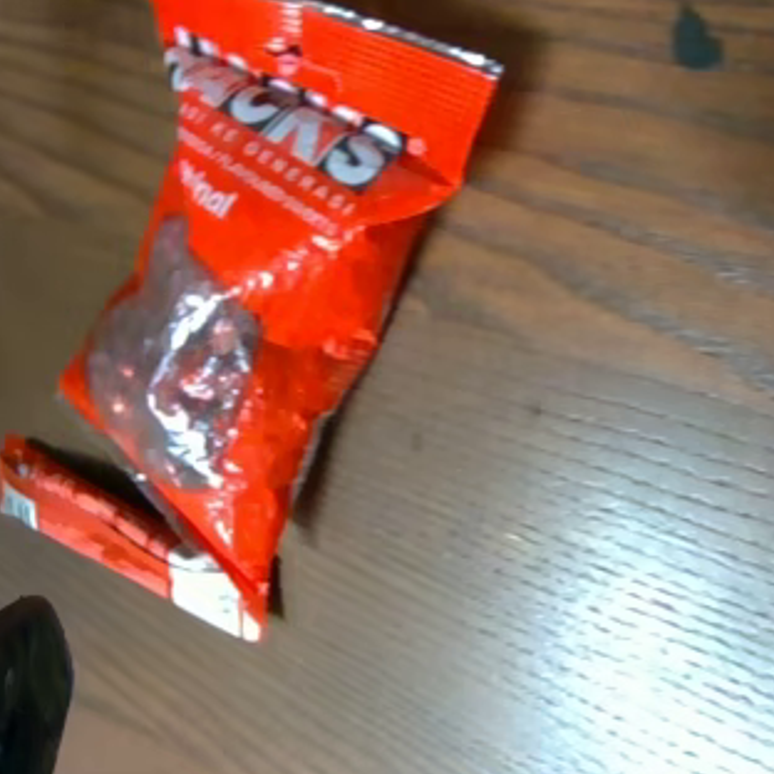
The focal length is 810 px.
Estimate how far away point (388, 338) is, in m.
0.230
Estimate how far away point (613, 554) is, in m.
0.201
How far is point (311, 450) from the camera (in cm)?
23.5
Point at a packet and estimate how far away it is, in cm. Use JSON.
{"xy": [331, 102], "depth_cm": 20.8}
